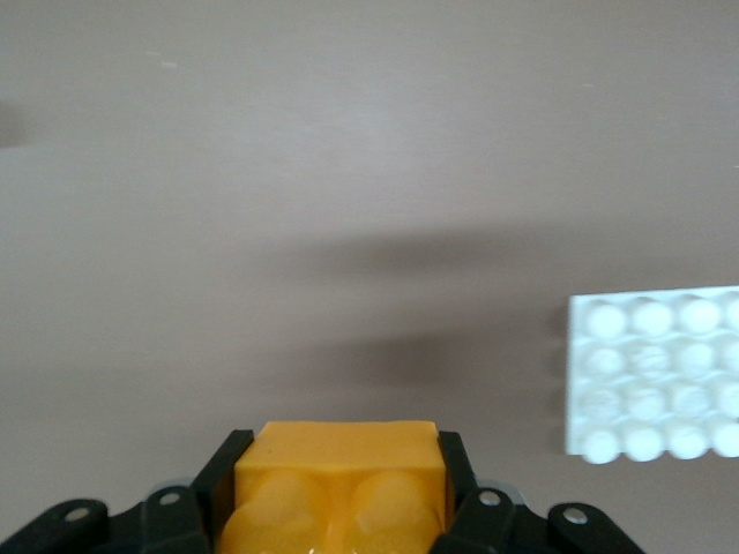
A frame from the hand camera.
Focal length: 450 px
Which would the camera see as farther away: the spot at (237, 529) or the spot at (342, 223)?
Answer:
The spot at (342, 223).
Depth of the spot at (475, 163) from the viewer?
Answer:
12.0 inches.
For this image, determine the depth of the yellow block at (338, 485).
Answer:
5.0 inches.
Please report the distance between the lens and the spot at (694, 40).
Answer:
11.3 inches.
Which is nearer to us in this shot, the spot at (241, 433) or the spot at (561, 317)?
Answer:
The spot at (241, 433).
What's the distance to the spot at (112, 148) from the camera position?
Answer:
12.1 inches.
